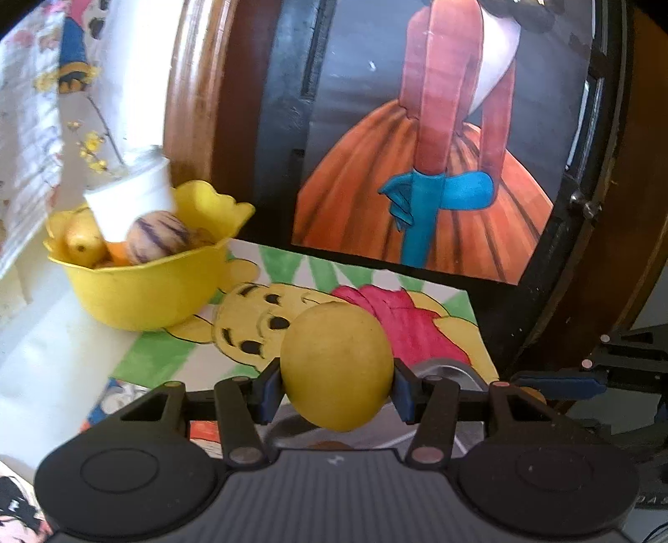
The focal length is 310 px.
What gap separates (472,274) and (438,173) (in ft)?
0.89

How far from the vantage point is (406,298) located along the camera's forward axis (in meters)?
0.39

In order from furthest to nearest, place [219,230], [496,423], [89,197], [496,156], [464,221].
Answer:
1. [464,221]
2. [496,156]
3. [219,230]
4. [89,197]
5. [496,423]

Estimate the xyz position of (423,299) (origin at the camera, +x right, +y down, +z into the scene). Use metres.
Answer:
(0.115, 0.013, 0.398)

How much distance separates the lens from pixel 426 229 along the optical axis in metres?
0.64

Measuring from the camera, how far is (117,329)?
0.25m

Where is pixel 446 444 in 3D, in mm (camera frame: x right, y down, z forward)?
(25, 35, 61)

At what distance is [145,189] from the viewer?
0.663ft

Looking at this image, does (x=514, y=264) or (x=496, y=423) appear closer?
(x=496, y=423)

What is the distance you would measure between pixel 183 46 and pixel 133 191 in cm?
23.5

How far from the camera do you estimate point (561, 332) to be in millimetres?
672

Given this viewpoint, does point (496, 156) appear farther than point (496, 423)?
Yes

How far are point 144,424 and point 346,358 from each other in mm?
79

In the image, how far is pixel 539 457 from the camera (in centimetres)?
4.9

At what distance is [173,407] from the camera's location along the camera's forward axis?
7.7cm

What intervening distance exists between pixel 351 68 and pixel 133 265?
1.652 ft

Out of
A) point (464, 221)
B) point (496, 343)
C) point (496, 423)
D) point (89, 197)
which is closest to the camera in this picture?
point (496, 423)

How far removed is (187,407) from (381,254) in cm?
61.9

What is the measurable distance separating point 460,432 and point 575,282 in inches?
27.39

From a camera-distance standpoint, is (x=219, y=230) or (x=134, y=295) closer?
(x=134, y=295)

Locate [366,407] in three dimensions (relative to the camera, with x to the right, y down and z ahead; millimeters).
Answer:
(13, 50, 124)

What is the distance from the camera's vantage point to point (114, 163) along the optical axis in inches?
7.91

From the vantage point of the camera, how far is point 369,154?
1.825 ft
